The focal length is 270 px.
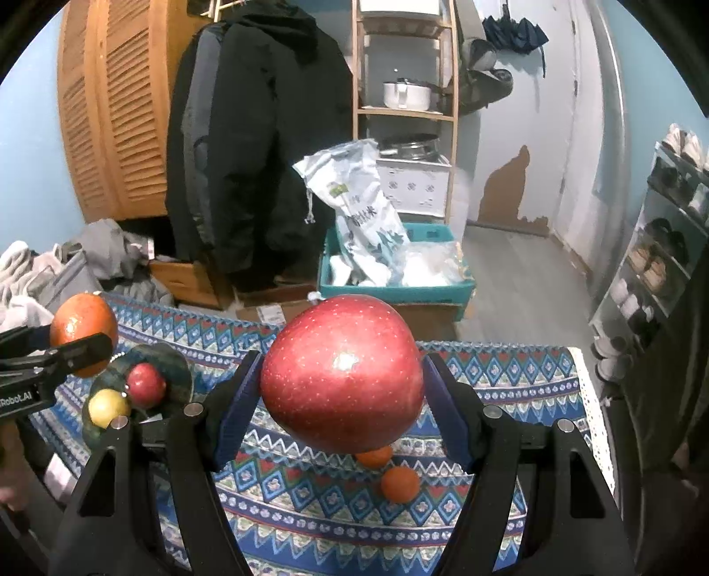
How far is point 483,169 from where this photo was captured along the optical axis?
1370 mm

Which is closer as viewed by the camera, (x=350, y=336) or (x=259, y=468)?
(x=350, y=336)

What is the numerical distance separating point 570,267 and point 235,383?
5.970 feet

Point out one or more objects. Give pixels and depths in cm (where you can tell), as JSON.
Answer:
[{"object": "yellow fruit", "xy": [107, 408]}, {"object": "dark glass plate", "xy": [175, 360]}, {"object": "red apple", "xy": [341, 372], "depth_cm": 8.9}, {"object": "orange", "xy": [83, 335]}]

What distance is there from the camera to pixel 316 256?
75.8cm

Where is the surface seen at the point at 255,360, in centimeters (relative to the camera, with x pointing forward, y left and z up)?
(10.8, 3.7, -3.1)

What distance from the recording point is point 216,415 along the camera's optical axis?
7.3cm

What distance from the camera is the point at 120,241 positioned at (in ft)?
2.43

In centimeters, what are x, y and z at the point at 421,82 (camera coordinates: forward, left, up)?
(62.2, -23.4, 60.5)

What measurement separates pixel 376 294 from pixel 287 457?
1.236 feet

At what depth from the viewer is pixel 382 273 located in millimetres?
638

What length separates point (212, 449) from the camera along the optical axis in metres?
0.06

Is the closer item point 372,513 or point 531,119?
point 372,513

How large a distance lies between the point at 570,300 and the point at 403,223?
3.376ft

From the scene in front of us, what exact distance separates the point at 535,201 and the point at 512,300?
2.840ft

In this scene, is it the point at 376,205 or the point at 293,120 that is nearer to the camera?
the point at 293,120

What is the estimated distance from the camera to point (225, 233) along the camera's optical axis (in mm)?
629

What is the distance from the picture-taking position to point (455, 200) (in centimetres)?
107.3
